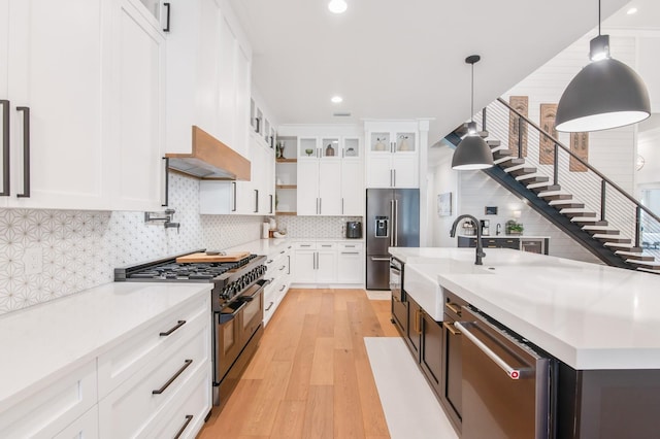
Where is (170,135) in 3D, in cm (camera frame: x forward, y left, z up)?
(179, 99, 52)

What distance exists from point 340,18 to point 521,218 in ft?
21.6

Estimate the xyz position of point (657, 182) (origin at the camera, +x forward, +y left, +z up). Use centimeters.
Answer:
(654, -746, 83)

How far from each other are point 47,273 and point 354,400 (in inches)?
77.2

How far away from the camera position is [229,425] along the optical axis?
5.86 feet

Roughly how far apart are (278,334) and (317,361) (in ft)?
2.42

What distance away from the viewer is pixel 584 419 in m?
0.80

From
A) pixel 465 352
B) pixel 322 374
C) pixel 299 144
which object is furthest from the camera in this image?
pixel 299 144

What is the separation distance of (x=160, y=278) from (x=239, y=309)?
23.4 inches

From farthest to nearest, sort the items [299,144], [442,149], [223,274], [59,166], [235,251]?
[442,149] → [299,144] → [235,251] → [223,274] → [59,166]

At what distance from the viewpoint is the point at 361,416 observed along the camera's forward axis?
1.88m

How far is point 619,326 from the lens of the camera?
2.99ft

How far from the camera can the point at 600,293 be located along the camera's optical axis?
4.33 feet

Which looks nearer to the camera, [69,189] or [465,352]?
[69,189]

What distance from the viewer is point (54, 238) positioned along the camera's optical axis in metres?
1.42

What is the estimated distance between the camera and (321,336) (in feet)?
10.3

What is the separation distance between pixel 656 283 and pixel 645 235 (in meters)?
5.57

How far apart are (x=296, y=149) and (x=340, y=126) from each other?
98 centimetres

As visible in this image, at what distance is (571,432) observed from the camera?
2.74 feet

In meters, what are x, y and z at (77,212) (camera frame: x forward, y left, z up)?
(1.56, 1.37, 0.04)

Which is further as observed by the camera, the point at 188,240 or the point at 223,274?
the point at 188,240

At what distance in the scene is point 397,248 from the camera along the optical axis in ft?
11.4

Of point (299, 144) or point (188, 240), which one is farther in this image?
point (299, 144)
